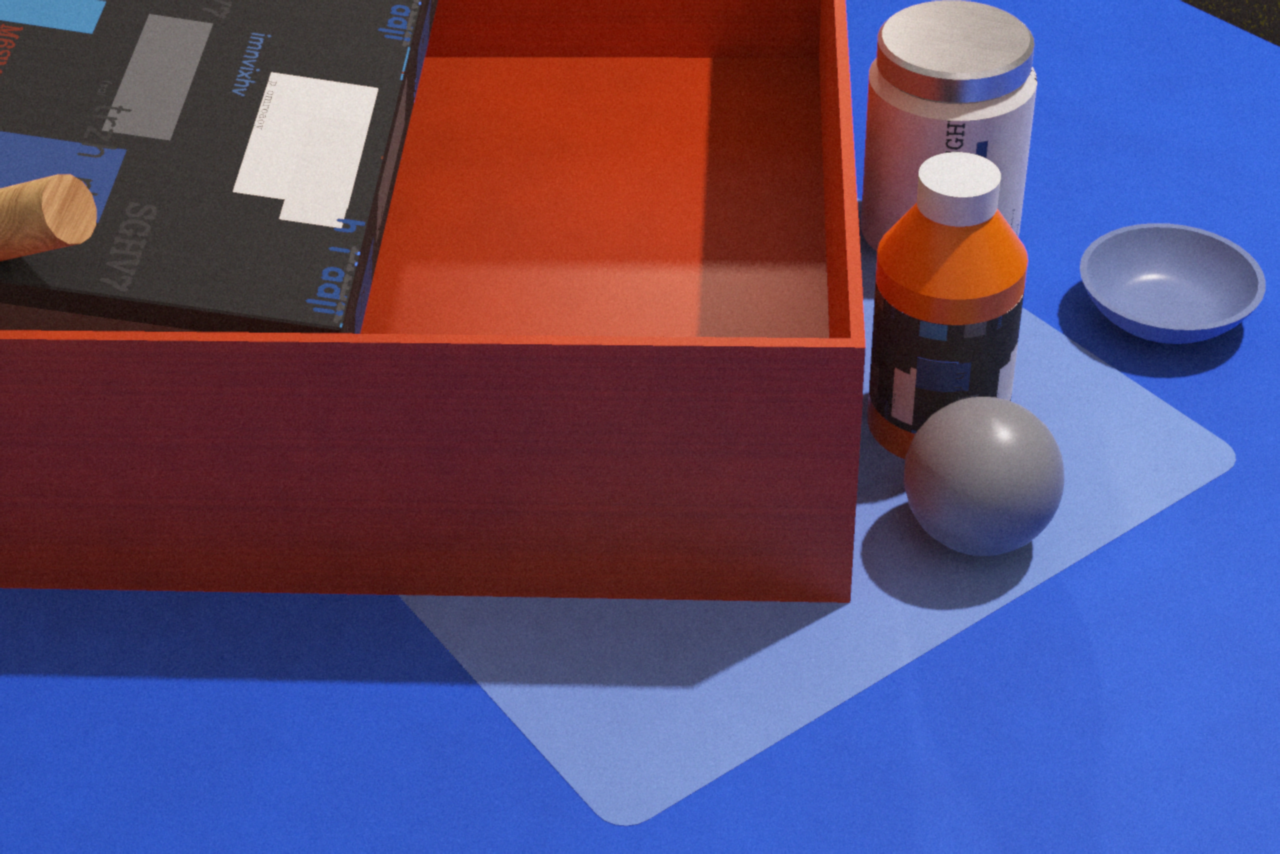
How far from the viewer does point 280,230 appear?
743 millimetres

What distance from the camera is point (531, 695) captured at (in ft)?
2.276

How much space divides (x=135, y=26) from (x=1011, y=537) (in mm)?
417

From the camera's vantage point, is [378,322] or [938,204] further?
[378,322]

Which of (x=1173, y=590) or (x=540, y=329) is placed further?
(x=540, y=329)

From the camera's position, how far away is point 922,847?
25.16 inches

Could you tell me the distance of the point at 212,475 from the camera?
0.699m

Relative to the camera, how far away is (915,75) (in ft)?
2.680

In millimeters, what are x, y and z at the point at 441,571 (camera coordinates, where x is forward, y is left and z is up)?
(725, 74, -54)

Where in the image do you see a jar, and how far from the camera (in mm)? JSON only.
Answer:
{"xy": [946, 104], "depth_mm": 821}

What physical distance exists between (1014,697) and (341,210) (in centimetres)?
31.2

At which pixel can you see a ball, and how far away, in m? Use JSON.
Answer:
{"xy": [984, 476], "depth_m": 0.702}

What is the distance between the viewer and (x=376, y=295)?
874mm

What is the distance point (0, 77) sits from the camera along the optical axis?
30.80 inches

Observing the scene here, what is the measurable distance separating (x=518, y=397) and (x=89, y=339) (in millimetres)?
146

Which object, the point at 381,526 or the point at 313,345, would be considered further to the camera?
the point at 381,526

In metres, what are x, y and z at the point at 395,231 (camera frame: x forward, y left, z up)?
(0.912, 0.114, 0.091)

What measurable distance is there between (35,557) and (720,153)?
0.392m

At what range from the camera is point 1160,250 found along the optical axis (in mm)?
867
